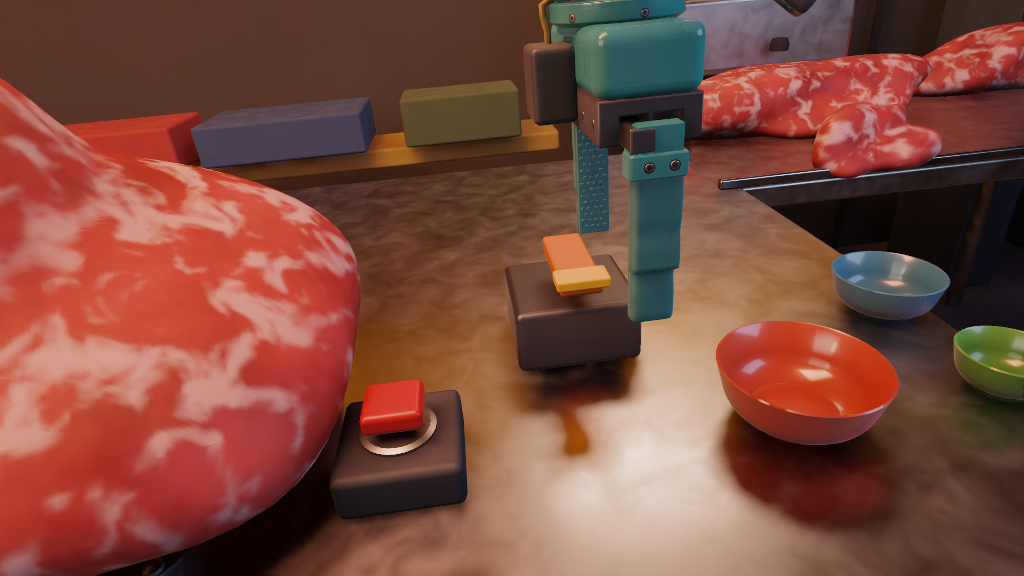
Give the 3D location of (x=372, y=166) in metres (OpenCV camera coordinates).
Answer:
(-0.436, -0.380, 1.806)

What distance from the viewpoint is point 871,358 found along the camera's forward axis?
538 millimetres

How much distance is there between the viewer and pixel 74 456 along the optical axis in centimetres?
36.0

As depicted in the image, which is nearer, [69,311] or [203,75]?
[69,311]

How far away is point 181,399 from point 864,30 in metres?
2.822

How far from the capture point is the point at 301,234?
1.846 feet

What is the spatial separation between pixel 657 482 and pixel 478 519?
0.509 ft

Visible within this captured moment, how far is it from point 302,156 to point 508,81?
67.0 centimetres

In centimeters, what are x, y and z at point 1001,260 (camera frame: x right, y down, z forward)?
(218.5, -12.3, 258.1)

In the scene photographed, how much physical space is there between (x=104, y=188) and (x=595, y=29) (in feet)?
1.414

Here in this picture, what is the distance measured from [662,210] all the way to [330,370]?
1.113 ft

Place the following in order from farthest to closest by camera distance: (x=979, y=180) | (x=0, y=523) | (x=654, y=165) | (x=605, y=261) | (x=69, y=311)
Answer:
(x=979, y=180) > (x=605, y=261) > (x=69, y=311) > (x=0, y=523) > (x=654, y=165)

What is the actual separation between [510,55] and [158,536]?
7.162ft

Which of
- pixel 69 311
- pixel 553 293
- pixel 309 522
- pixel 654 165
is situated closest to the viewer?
pixel 654 165

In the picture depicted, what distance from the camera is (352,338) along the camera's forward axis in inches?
21.25

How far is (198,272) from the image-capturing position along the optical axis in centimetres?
46.3

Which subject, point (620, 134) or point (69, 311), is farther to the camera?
point (69, 311)

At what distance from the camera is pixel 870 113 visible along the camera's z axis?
1152 mm

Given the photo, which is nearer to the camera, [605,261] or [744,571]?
[744,571]

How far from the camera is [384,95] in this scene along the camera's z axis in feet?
7.485

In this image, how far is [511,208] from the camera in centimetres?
113.3

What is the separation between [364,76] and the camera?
2.242 metres

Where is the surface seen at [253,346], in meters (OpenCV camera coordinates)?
(-0.200, 0.045, 0.448)
